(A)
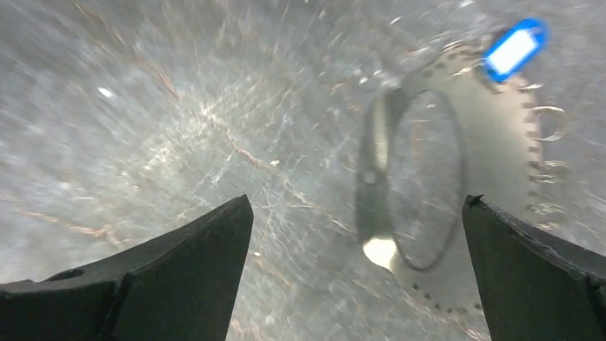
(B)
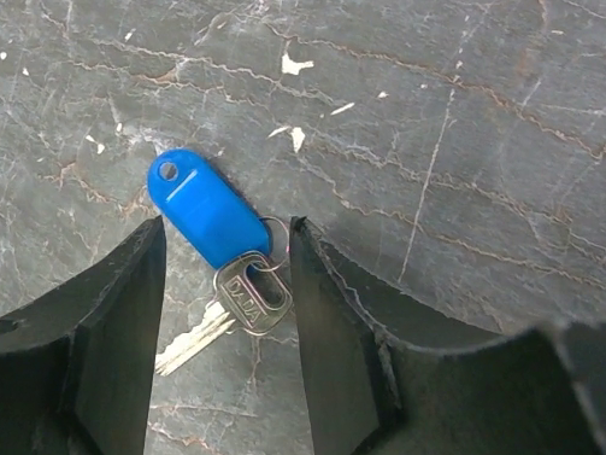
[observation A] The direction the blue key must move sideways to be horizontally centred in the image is left.
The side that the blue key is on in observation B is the left.
